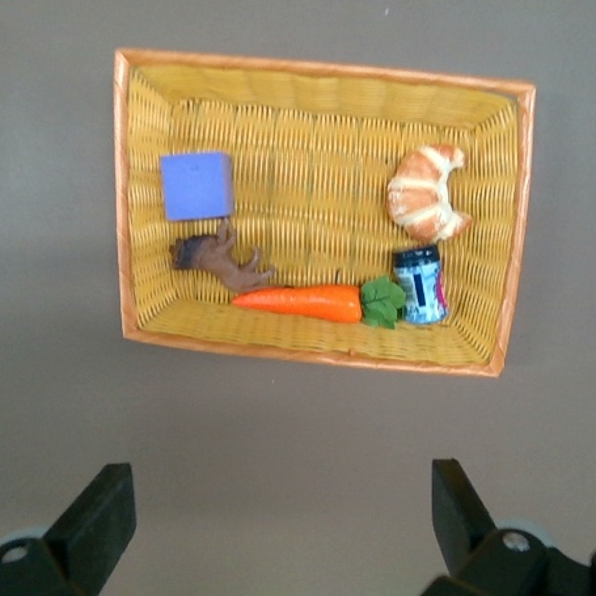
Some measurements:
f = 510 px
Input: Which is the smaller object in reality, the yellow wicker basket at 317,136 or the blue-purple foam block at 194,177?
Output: blue-purple foam block
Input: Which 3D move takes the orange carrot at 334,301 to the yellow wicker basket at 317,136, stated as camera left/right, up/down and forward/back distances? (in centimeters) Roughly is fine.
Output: left: 2, up: 17, back: 1
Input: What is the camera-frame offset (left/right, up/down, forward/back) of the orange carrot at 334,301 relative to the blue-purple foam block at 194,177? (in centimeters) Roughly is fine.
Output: right: 14, down: 12, forward: 5
